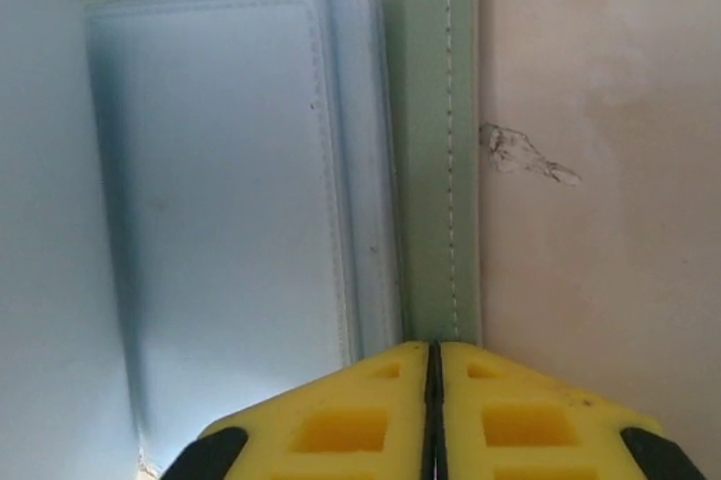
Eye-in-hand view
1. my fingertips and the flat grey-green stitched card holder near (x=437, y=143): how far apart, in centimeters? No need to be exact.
4
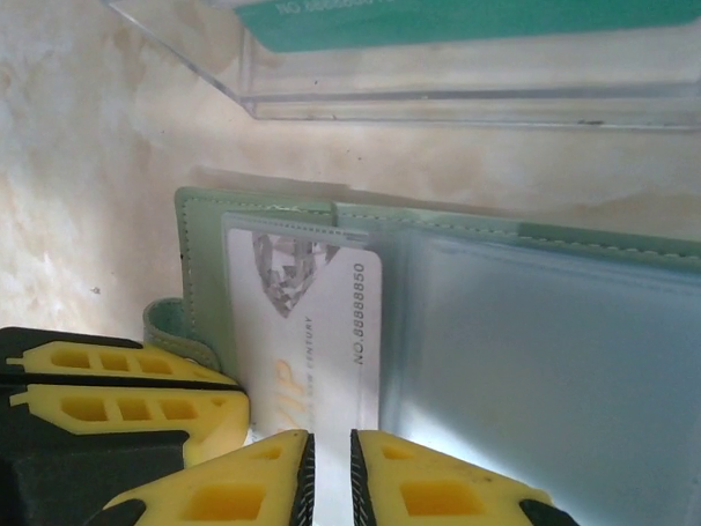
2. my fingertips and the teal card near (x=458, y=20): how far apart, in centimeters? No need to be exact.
9
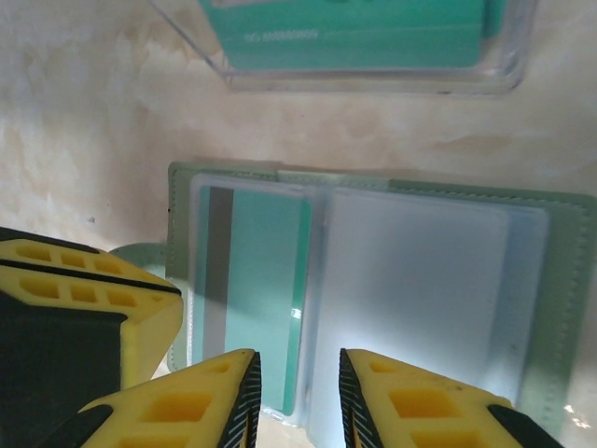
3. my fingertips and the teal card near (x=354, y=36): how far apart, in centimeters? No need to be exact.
9
